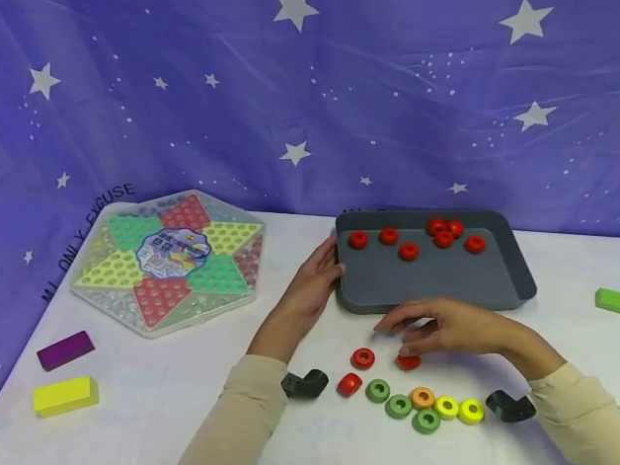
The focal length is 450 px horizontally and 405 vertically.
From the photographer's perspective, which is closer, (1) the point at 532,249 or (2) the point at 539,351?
(2) the point at 539,351

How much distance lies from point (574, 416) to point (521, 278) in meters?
0.26

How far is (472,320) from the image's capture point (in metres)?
0.47

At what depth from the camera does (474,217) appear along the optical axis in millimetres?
699

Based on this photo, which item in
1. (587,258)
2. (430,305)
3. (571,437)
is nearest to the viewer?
(571,437)

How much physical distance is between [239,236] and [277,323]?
219 millimetres

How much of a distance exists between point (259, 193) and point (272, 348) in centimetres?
32.9

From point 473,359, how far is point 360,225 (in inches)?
10.56

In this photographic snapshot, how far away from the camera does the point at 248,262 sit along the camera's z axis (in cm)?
66.7

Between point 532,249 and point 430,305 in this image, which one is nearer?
point 430,305

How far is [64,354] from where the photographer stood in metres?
0.56

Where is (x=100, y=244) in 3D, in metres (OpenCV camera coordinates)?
(-0.313, 0.021, 0.688)

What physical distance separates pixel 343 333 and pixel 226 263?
0.21 metres

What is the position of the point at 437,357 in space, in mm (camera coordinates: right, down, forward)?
(167, 182, 574)

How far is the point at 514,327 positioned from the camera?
1.506ft

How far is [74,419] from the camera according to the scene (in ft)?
1.67

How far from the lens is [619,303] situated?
2.046 ft

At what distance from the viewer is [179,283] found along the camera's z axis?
63.6cm

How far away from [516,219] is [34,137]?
2.274 ft

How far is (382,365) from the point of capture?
1.855ft

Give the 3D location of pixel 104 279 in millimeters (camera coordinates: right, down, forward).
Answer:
(-285, 73, 633)

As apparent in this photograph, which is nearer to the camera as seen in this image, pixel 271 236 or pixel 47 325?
pixel 47 325

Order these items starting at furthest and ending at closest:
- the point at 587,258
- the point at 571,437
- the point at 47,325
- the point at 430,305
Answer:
the point at 587,258, the point at 47,325, the point at 430,305, the point at 571,437
